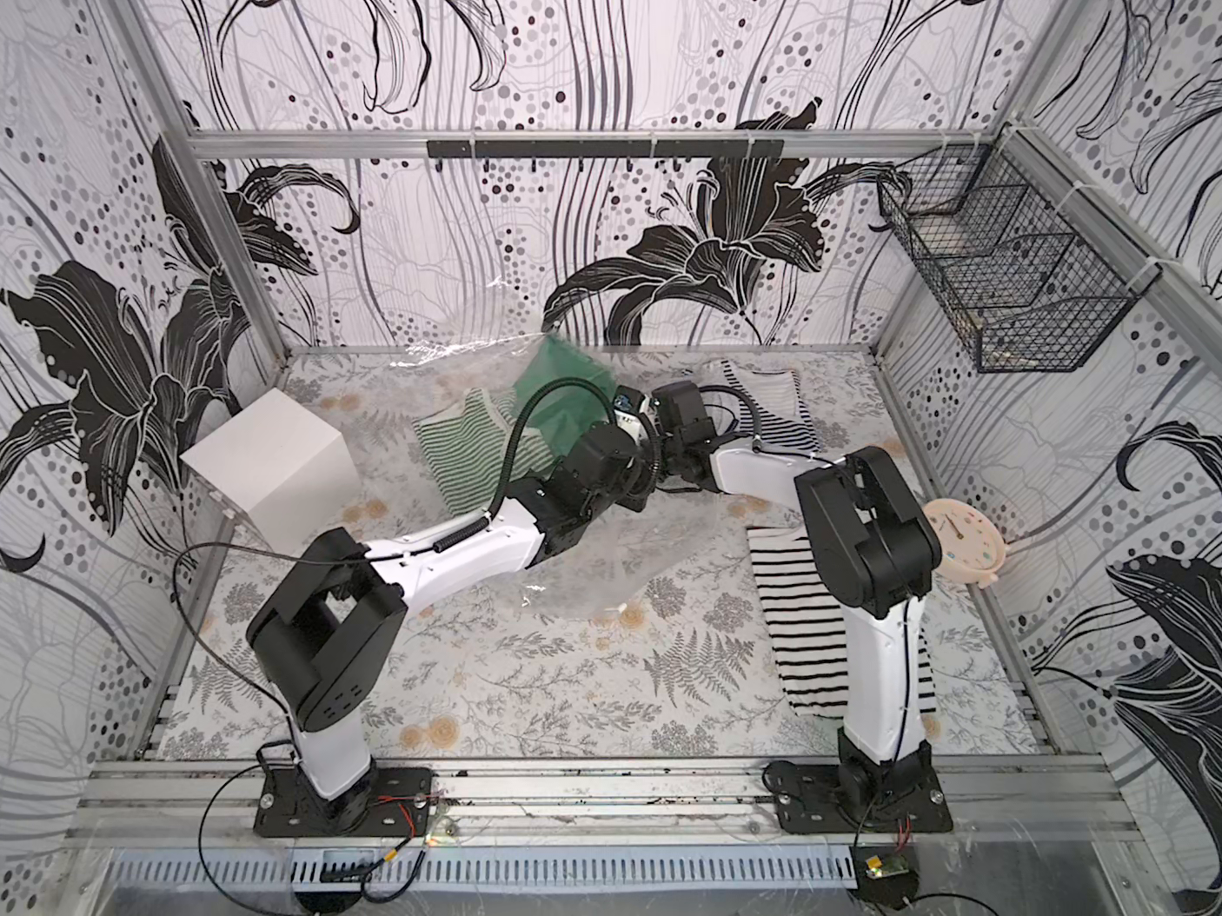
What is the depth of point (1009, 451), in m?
0.947
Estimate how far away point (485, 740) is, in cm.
80.0
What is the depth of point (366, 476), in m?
1.043
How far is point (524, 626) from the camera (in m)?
0.892
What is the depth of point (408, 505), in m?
1.018
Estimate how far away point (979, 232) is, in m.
0.955
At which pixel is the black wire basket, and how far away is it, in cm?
(1024, 254), 91.0 cm
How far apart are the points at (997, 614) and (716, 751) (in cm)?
49.6
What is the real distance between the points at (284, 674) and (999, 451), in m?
1.018
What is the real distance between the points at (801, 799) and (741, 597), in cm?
25.3
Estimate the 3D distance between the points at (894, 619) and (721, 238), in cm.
71.2
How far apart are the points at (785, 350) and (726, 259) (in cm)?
24.8
